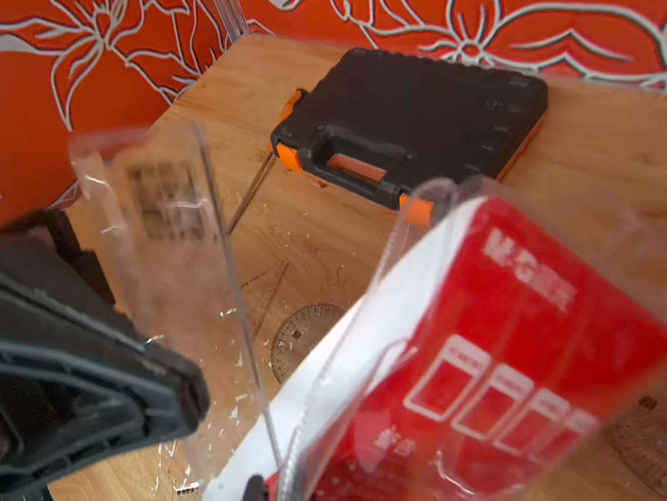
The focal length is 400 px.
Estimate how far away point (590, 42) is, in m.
0.45
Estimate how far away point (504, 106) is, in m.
0.41
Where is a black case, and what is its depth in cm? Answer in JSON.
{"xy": [426, 117], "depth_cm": 43.6}
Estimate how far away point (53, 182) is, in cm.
72.5
